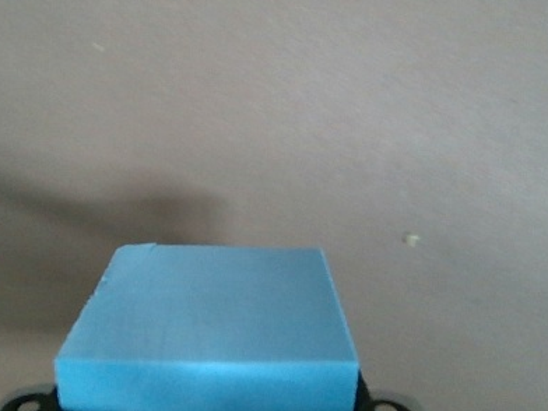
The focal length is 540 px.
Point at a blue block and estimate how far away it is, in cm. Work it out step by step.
Position in the image: (208, 364)
Opposite edges: (56, 374), (357, 374)
Apparent size = 357 - 56 = 301 px
Real size ≈ 5.9 cm
Depth = focal length * real size / apparent size = 540 * 5.9 / 301 = 10.6 cm
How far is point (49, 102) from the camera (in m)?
0.190
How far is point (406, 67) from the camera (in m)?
0.212
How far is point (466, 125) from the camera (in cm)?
22.2
